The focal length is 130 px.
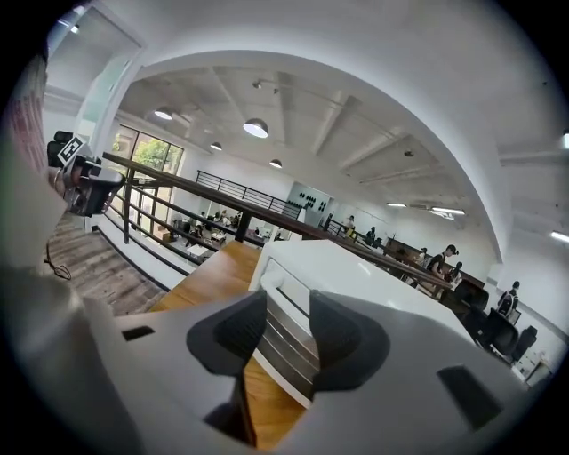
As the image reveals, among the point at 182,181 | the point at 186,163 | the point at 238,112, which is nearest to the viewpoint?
the point at 182,181

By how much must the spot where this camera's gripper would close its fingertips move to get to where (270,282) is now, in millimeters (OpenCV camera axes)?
(-17, 24, 69)

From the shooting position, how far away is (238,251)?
2.178 feet

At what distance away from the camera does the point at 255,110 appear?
138.49 inches

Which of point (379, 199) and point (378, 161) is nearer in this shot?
point (378, 161)

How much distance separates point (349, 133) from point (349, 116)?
71.1 cm

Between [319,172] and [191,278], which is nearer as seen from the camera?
[191,278]

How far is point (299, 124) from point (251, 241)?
4.657m

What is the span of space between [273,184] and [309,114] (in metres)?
3.230

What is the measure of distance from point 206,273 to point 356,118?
4.056m

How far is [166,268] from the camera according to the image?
92.9 centimetres

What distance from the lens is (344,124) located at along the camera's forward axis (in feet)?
9.932

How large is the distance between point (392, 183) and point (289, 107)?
4.418 meters

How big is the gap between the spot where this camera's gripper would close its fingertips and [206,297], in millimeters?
358

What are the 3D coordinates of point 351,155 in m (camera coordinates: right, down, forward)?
(2.333, -2.600, 4.350)

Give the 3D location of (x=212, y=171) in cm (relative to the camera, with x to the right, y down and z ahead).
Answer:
(-352.5, -256.7, 558.2)

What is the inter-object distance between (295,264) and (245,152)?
6.514 metres

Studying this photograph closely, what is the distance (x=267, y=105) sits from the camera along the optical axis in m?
3.135

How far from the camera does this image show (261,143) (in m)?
5.306

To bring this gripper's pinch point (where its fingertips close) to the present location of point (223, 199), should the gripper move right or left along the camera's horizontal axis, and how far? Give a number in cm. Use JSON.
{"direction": "left", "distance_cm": 42.0}

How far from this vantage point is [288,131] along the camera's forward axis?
4.541 m

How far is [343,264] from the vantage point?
0.243 meters

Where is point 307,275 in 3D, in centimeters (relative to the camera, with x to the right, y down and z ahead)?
(2.4, 6.1, 16.0)

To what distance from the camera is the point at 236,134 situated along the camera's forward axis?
5139 millimetres

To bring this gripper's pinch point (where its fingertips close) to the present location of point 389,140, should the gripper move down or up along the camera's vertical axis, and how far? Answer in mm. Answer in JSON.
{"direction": "up", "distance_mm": 2149}

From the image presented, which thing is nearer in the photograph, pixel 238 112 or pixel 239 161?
pixel 238 112

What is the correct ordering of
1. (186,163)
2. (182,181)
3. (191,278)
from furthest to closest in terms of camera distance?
1. (186,163)
2. (182,181)
3. (191,278)
